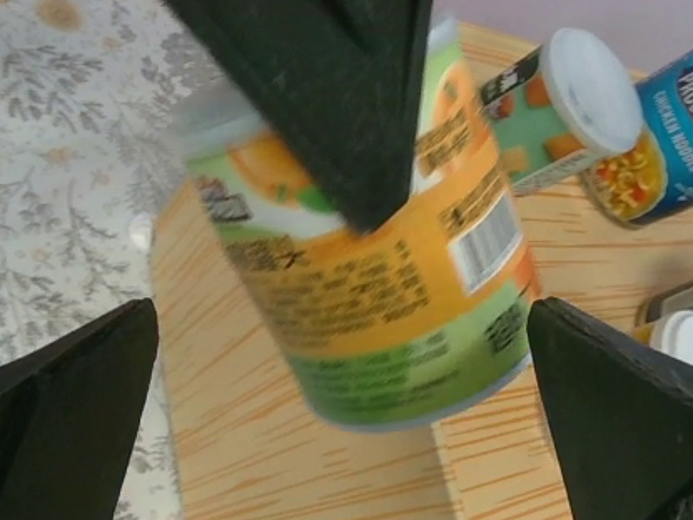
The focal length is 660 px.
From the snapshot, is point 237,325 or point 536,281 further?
point 237,325

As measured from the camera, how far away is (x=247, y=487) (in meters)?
0.396

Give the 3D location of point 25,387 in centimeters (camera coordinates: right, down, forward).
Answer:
(-4.5, 1.8, 9.2)

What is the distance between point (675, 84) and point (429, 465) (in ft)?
0.821

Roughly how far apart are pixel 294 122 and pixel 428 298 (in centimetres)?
5.1

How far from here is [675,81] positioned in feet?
1.164

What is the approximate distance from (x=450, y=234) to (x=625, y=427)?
5.7 cm

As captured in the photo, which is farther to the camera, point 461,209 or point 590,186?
point 590,186

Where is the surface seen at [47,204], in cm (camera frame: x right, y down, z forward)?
(-24.3, -4.5, 52.8)

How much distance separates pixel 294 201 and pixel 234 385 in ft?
0.965

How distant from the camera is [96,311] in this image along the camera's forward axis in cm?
51.7

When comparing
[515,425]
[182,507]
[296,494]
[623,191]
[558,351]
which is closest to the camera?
[558,351]

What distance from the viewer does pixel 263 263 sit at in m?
0.152

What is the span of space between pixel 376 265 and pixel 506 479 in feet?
0.595

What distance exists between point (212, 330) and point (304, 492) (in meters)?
0.141

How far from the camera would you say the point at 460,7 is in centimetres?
72.6

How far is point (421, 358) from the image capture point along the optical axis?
15.2cm

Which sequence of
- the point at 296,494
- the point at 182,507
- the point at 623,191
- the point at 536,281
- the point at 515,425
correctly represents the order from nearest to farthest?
the point at 536,281, the point at 515,425, the point at 296,494, the point at 623,191, the point at 182,507

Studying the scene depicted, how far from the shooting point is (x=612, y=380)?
0.105 meters

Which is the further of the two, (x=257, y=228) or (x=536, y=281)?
(x=536, y=281)

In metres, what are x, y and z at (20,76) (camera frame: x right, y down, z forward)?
(-0.284, -0.160, 0.559)

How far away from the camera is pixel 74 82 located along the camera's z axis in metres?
0.584

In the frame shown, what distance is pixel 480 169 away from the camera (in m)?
0.148
